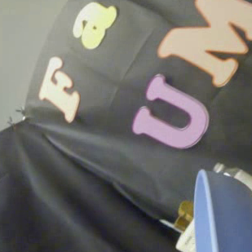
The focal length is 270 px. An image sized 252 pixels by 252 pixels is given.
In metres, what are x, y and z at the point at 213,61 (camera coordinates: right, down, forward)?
(0.294, -0.277, 0.941)

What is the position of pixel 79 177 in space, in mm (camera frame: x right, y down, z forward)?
(-244, 261, 1312)

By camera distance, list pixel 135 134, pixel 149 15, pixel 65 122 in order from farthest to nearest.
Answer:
pixel 65 122, pixel 135 134, pixel 149 15

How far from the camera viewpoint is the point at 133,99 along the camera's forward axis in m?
1.174

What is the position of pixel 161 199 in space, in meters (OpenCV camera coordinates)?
(0.157, 0.388, 1.212)

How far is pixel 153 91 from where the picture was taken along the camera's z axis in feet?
3.656

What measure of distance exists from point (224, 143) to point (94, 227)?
700mm

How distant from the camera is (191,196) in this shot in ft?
3.745

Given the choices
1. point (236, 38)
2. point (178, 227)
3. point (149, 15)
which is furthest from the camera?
point (149, 15)

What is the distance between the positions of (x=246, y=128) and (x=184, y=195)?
1.496ft

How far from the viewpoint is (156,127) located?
1150mm

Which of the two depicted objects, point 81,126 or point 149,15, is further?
point 81,126

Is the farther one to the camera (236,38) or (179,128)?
(179,128)

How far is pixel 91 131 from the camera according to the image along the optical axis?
133.4cm

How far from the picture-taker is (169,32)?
1.013m

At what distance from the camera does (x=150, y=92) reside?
112.2 centimetres

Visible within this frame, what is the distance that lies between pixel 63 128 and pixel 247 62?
3.170 ft

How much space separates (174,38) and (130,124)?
0.455m

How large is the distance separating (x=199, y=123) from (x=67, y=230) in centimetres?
77.5

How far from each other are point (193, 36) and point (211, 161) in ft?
1.912

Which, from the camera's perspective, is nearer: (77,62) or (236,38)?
(236,38)

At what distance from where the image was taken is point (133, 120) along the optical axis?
47.29 inches

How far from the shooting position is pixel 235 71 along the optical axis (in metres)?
0.900
